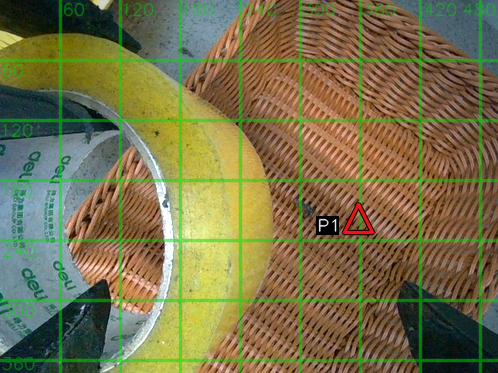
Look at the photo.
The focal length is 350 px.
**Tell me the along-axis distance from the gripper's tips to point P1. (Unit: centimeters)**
15.7cm.

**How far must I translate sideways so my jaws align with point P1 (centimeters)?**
Right by 10.0cm.

